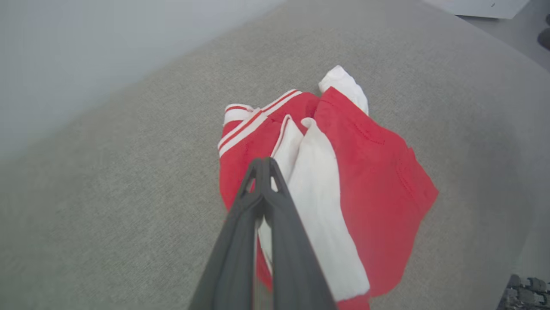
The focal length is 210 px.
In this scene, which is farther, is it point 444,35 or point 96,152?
point 444,35

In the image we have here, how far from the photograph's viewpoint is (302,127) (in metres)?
0.200

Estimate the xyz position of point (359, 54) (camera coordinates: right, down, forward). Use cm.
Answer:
(13.0, -14.4, 31.7)

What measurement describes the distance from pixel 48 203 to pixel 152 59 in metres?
0.345

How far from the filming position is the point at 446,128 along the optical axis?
0.257 meters

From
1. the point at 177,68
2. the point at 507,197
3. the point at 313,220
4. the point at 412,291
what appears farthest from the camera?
the point at 177,68

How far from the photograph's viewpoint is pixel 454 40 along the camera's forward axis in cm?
34.2

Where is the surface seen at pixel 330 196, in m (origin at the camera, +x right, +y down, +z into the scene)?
(0.041, 0.034, 0.149)

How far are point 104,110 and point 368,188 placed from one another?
0.347 metres

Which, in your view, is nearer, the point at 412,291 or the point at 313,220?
the point at 313,220

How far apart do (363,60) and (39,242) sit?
447 millimetres

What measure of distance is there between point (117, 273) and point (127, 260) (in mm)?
13

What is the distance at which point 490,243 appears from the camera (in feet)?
0.663

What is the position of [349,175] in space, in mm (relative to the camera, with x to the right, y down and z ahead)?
(61, 21, 168)

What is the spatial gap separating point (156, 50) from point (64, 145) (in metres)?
0.277

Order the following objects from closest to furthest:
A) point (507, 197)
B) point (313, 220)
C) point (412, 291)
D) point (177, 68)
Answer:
point (313, 220)
point (412, 291)
point (507, 197)
point (177, 68)

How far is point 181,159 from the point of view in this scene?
9.28 inches

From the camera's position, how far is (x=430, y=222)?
0.680ft

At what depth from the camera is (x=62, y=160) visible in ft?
0.811

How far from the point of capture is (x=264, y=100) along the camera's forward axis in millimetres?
274

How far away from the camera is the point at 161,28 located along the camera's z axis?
16.74 inches

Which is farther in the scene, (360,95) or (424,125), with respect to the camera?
(424,125)

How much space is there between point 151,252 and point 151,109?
0.179m
